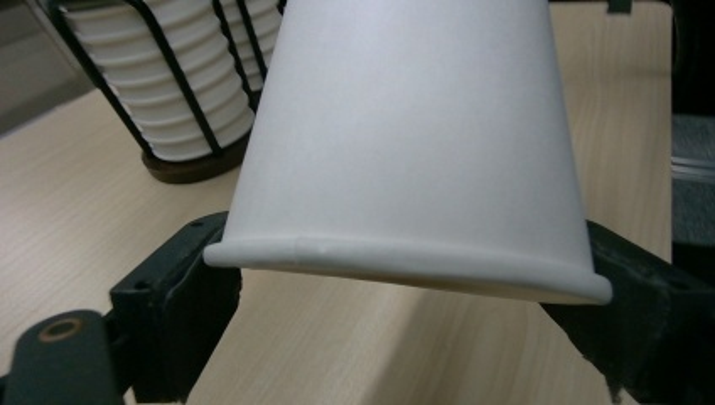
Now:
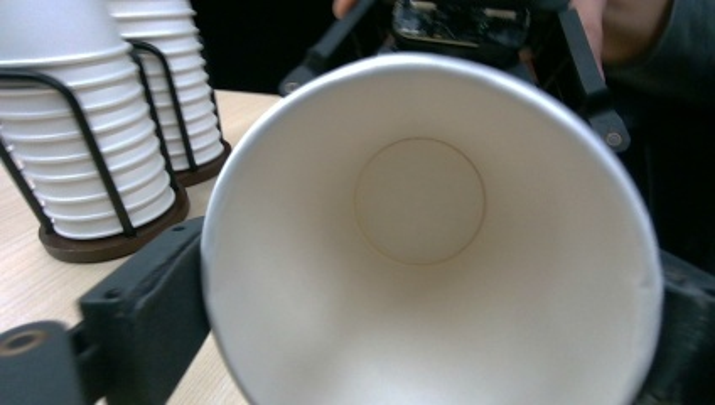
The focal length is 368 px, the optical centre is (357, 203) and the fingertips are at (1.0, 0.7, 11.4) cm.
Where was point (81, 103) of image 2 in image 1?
[156, 19]
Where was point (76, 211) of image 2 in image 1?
[169, 134]
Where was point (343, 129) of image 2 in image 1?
out of view
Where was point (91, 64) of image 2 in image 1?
out of view
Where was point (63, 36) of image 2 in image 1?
out of view
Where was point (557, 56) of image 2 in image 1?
out of view
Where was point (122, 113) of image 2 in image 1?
[195, 28]
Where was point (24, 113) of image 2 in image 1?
[109, 35]
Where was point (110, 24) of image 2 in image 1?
out of view
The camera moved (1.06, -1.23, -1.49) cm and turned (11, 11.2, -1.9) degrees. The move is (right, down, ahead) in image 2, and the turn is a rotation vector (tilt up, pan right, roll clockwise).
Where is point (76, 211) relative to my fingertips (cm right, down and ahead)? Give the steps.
In image 1: (169, 134)
Lens distortion: small
Without the rotation = (169, 134) rotated by (-11, -11.2, 1.9) degrees = (74, 193)
Parallax in y = 193 − 211 = -18 px
Pixels from centre = 193 − 203 = -10 px
Depth = (focal length × move down − pixels from centre × move ahead) ÷ parallax = (368 × (-1.23) − (-10) × (-1.49)) ÷ (-18) = (-452.64 − 14.9) ÷ (-18) = -467.54 ÷ (-18) = 26.0 cm
Right of the camera ≈ -20.1 cm
Down from the camera ≈ 0.6 cm
From the fingertips = (right, down, depth) − fingertips = (-20.1, 0.6, 26.0) − (1.0, 0.7, 11.4) = (-21.1, -0.1, 14.6) cm
If I closed now, would that point be between the fingertips? no
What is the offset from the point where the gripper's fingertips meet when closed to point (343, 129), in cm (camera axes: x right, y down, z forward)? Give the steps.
In image 1: out of view, so can't triangulate
Depth ≈ 7.3 cm
Right of the camera = (x − centre x) × depth ÷ focal length = (343 − 357) × 7.3 ÷ 368 = -0.3 cm
Down from the camera = (y − centre y) × depth ÷ focal length = (129 − 203) × 7.3 ÷ 368 = -1.5 cm
From the fingertips = (right, down, depth) − fingertips = (-0.3, -1.5, 7.3) − (1.0, 0.7, 11.4) = (-1.3, -2.2, -4.1) cm
If I closed now, would that point be between the fingertips? no
